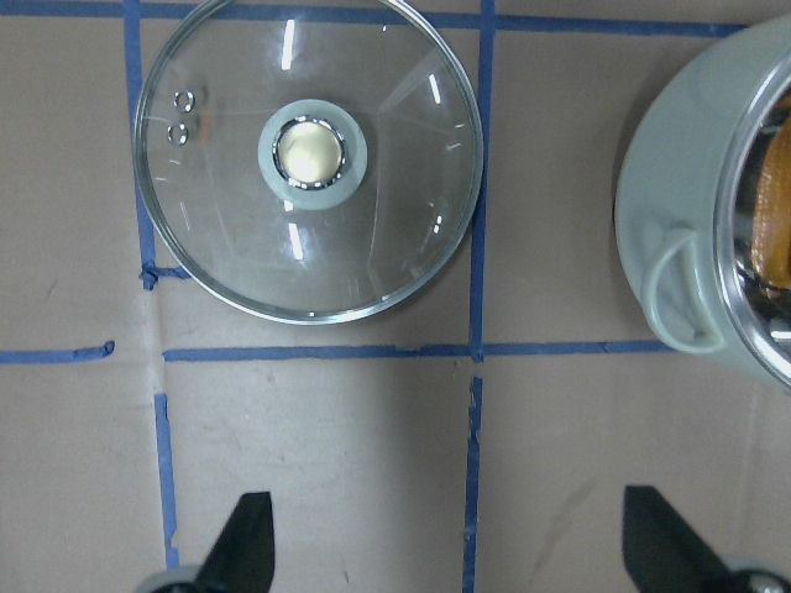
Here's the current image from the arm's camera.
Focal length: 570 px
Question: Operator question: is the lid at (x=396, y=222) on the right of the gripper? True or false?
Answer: false

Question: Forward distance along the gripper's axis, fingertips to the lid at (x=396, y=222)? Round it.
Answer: Roughly 0.27 m.

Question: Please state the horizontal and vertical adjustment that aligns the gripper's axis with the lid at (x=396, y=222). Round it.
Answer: 0.01 m left and 0.09 m up.

